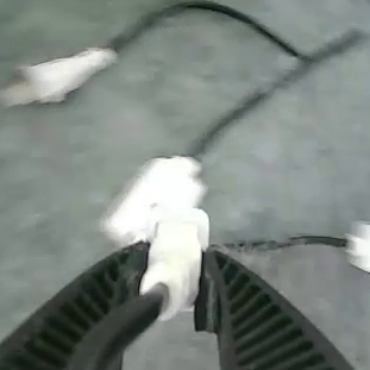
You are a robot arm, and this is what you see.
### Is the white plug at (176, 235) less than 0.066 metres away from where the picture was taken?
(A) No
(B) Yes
A

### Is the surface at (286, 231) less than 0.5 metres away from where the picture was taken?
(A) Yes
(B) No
A

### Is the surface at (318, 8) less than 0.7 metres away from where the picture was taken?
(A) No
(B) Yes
B

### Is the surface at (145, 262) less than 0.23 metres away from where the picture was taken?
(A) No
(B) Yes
B

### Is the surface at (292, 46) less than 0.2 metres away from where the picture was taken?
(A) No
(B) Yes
A

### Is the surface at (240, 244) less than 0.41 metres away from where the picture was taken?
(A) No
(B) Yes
B

